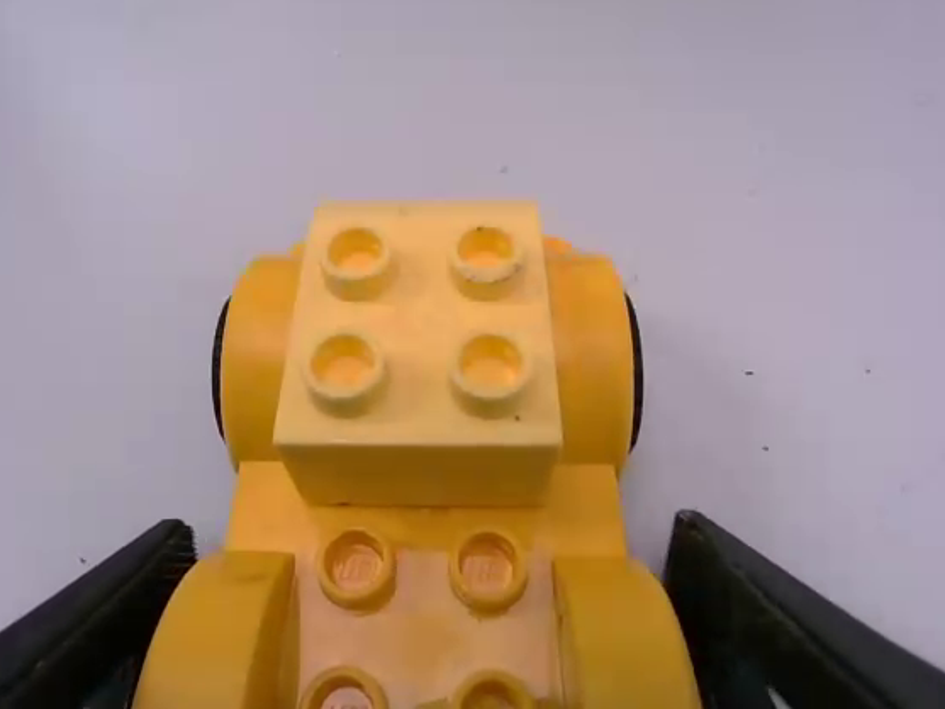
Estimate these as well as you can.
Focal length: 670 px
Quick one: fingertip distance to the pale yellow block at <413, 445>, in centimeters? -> approx. 3.0 cm
